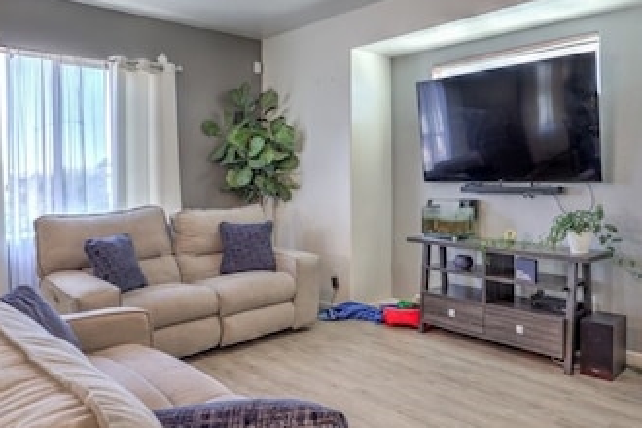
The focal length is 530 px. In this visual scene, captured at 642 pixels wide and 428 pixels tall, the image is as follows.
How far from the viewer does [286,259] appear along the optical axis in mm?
4148

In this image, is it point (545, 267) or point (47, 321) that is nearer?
point (47, 321)

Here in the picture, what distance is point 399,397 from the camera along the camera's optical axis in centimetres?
285

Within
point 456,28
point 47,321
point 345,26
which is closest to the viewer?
point 47,321

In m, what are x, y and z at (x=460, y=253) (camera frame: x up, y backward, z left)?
(-0.30, -4.00, -1.09)

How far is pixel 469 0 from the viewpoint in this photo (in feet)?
11.1

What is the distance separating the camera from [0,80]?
13.3ft

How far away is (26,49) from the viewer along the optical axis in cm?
417

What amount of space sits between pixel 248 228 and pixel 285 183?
39.4 inches

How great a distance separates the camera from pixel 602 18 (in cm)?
316

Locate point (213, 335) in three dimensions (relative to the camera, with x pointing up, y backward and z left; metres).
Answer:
(-0.80, -3.66, 0.68)

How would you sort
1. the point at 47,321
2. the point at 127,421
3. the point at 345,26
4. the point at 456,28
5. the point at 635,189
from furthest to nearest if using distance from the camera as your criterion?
the point at 345,26 > the point at 456,28 > the point at 635,189 > the point at 47,321 > the point at 127,421

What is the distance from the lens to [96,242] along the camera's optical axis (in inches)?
146

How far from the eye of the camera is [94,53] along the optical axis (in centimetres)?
448

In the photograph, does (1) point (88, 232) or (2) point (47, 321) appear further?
(1) point (88, 232)

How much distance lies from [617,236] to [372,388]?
1.82 m

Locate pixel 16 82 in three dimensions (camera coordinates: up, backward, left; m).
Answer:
(0.96, -4.12, 2.15)

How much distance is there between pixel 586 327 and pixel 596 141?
44.4 inches

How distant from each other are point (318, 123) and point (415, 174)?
3.26ft

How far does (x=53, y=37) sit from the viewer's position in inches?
169

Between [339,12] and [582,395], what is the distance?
11.2ft

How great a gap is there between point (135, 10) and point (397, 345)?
3.43 metres

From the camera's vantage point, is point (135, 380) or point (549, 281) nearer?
point (135, 380)
